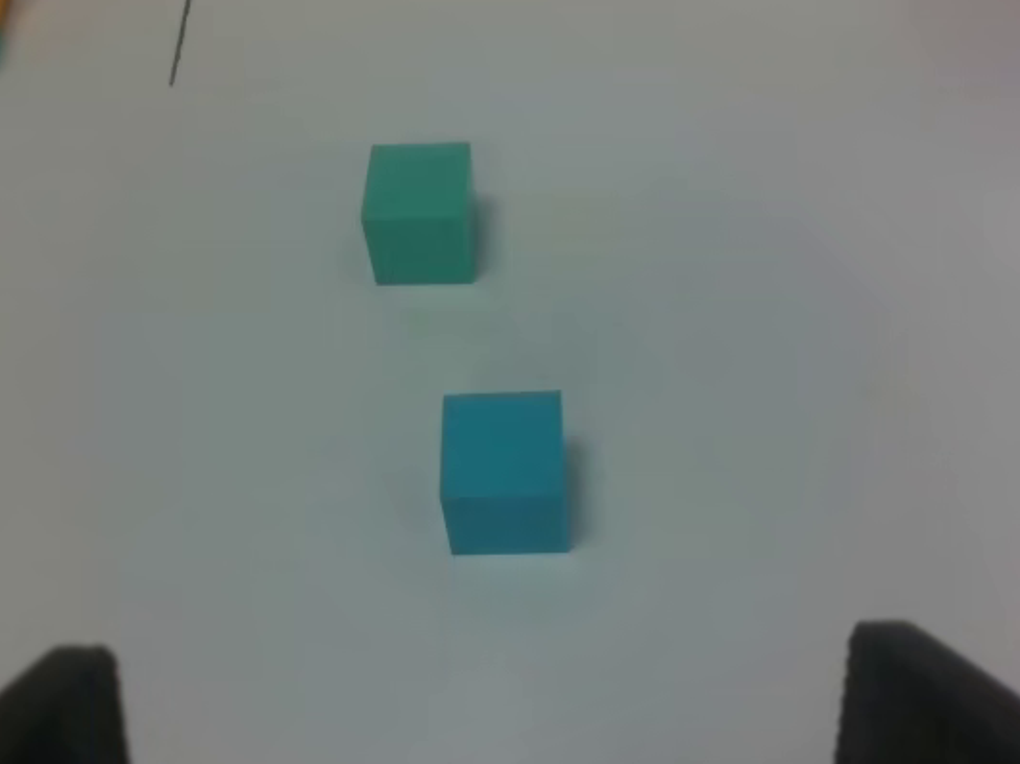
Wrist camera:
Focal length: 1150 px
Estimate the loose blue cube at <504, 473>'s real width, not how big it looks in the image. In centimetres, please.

3.9 cm

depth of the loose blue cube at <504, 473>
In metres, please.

0.350 m

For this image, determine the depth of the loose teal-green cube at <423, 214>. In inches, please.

16.6 in

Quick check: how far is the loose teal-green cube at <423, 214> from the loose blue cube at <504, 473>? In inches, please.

4.7 in

